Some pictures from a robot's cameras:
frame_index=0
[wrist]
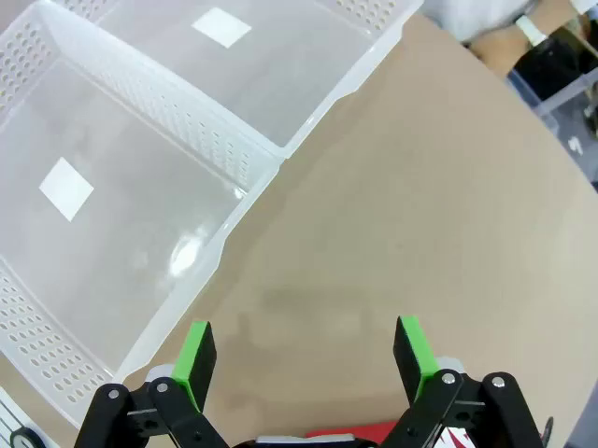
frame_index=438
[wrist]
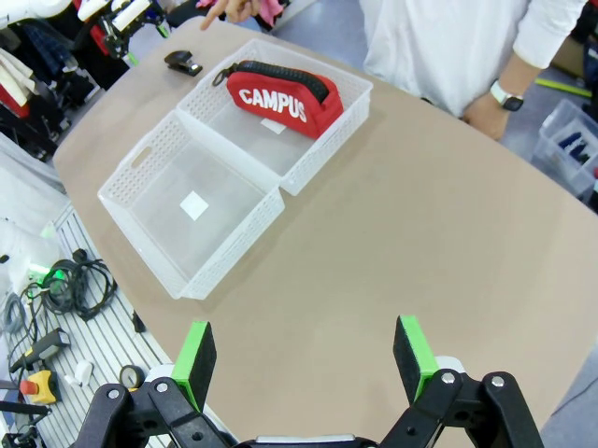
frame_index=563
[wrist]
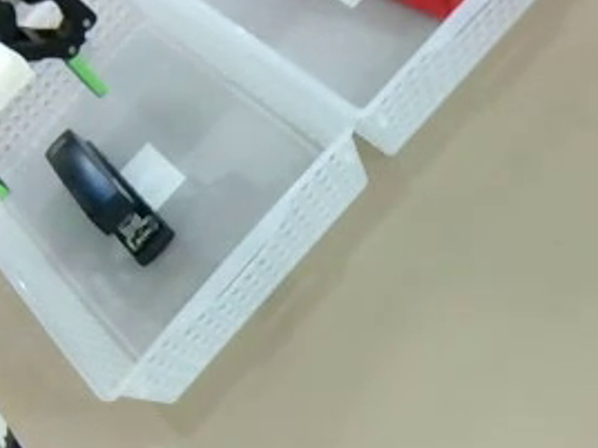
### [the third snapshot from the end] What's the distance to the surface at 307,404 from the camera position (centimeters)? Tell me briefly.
It's roughly 25.0 cm from the lens.

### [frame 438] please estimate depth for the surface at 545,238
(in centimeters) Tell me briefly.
The camera is 40.5 cm from the surface at 545,238.

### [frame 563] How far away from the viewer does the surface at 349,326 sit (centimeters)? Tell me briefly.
Around 48.9 cm.

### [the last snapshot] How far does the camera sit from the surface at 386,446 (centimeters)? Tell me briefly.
Approximately 45.2 cm.

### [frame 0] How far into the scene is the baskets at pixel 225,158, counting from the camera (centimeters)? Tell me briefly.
I'd say 23.8 cm.

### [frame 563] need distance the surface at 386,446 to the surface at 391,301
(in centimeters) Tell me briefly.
Roughly 8.8 cm.

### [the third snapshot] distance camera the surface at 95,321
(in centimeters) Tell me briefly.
Depth: 54.3 cm.

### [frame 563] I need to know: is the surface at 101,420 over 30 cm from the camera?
Yes.

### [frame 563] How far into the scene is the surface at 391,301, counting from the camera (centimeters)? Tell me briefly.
Roughly 48.5 cm from the viewpoint.

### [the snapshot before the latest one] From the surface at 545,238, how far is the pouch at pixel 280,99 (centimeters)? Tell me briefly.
Roughly 47.2 cm in a straight line.

